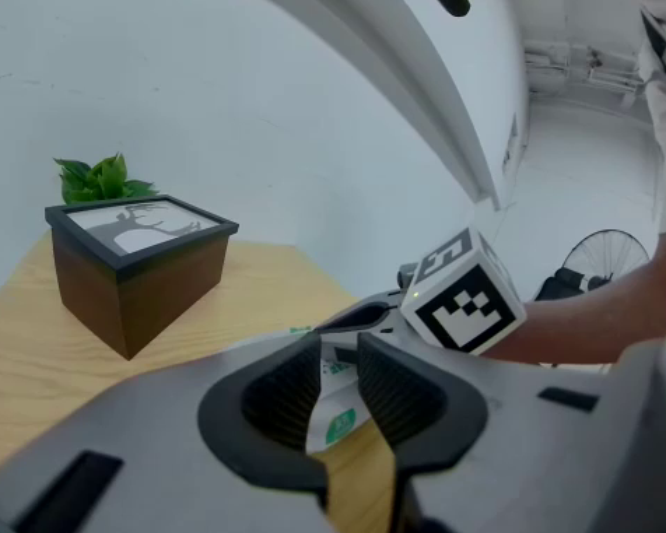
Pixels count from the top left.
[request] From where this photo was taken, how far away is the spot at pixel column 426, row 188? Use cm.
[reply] 99.6
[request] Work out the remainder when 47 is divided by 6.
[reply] The remainder is 5.
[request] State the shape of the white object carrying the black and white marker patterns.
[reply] It is shaped like a cube.
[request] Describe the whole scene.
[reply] A dark gripper points over a light wooden table beside a white wall, with a white and green item partly visible between its jaws. On the left is a brown box with a deer picture on its top and green leaves behind it. On the right are a white cube with black and white markers, a person's arm and a wheel-like object in the background.
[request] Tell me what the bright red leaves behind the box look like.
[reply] The leaves behind the box are green rather than red, and they look broad and pointed.
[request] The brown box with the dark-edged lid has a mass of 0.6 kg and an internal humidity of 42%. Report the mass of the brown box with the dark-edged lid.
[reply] The brown box has a mass of 0.6 kg.
